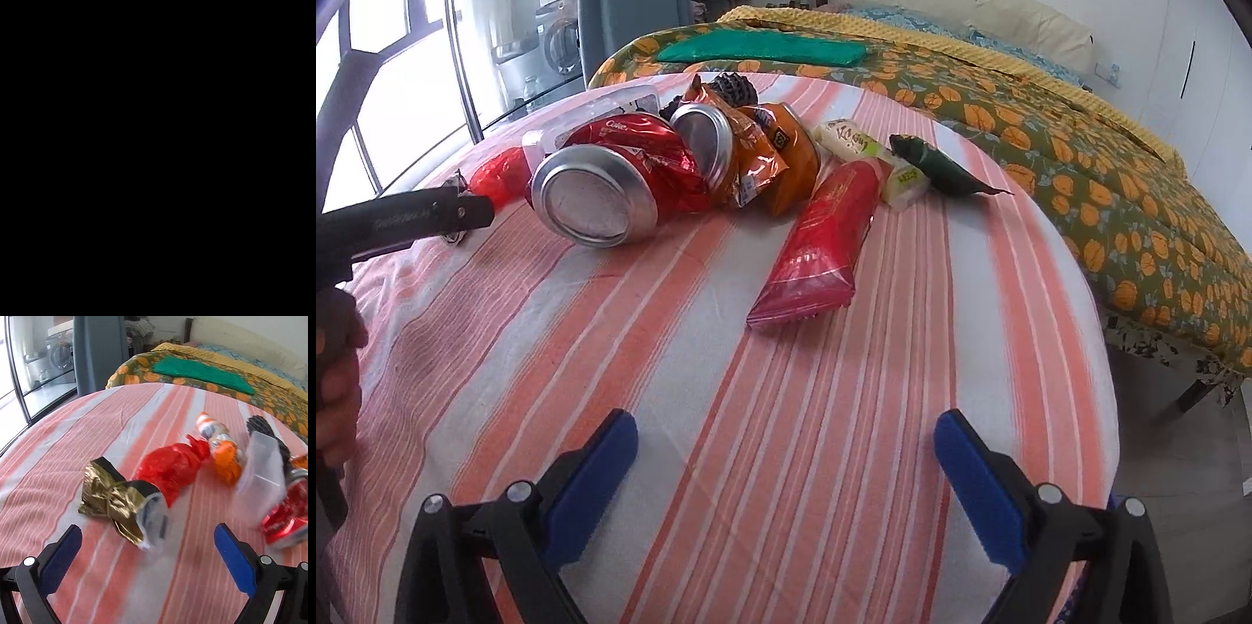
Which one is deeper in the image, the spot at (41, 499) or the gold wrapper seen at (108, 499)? The spot at (41, 499) is deeper.
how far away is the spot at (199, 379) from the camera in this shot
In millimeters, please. Around 439 millimetres.
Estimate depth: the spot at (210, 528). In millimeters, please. The depth is 135 millimetres.
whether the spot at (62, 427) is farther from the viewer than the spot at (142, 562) yes
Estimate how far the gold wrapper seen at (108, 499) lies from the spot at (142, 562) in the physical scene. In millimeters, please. Somewhere around 55 millimetres.
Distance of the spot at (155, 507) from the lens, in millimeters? Roughly 102 millimetres.
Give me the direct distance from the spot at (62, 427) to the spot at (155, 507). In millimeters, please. It's about 219 millimetres.
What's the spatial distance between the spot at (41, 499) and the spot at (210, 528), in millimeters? They're about 171 millimetres apart.
